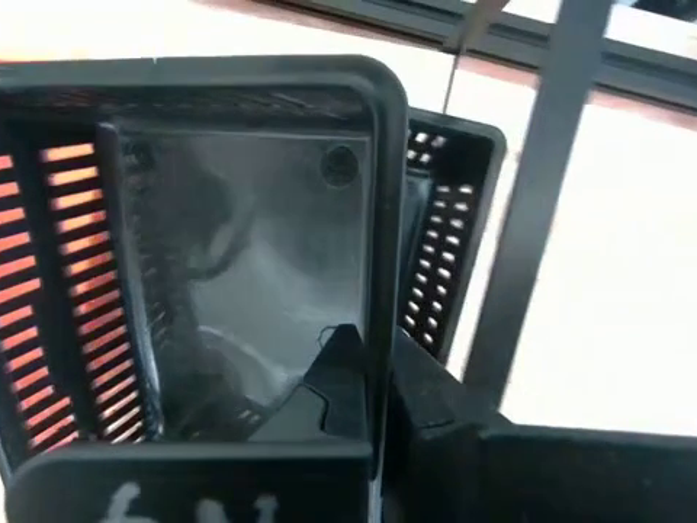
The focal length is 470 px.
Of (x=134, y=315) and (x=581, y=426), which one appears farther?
(x=581, y=426)

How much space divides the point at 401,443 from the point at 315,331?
0.081 metres

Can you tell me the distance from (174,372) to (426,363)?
0.353 feet

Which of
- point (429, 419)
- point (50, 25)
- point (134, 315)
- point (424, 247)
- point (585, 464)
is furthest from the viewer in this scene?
point (50, 25)

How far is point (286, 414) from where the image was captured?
0.063 metres

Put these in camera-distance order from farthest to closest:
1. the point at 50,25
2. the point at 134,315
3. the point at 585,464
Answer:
the point at 50,25 → the point at 134,315 → the point at 585,464

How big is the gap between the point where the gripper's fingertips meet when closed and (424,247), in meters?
0.117

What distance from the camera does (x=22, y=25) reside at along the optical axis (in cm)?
26.7

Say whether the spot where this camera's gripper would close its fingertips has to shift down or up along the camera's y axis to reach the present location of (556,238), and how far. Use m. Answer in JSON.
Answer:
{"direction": "up", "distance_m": 0.032}

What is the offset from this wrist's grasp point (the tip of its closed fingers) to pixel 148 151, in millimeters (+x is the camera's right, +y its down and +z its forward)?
(-62, -52, 28)

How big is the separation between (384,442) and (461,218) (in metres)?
0.133

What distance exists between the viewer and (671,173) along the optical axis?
280 millimetres

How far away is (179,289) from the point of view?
150mm

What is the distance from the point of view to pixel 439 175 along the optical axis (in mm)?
218

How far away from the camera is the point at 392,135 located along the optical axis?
67 millimetres

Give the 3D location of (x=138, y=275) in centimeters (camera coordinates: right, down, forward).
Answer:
(-7.0, 0.5, 15.0)

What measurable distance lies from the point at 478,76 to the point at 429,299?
143mm

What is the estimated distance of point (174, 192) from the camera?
141 mm

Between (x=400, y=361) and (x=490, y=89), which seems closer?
(x=400, y=361)

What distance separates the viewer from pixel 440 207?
0.213 metres

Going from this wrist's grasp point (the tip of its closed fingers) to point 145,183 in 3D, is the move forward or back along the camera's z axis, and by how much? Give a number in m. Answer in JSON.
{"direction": "forward", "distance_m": 0.031}

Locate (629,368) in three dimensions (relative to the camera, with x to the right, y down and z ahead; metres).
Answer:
(0.168, 0.064, 0.296)

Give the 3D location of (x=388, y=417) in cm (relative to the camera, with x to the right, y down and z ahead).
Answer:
(0.6, 2.5, 7.6)

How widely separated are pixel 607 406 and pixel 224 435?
0.244 metres

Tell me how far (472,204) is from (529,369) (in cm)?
15.0

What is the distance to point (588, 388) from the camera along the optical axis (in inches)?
11.70

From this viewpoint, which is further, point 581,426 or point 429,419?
point 581,426
